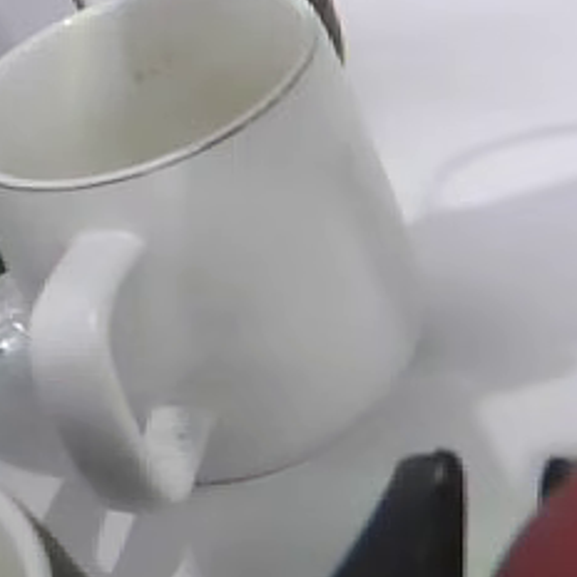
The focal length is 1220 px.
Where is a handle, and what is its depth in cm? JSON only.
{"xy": [135, 468], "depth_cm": 23.5}
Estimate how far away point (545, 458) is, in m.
0.27
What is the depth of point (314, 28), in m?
0.27
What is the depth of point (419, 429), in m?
0.28
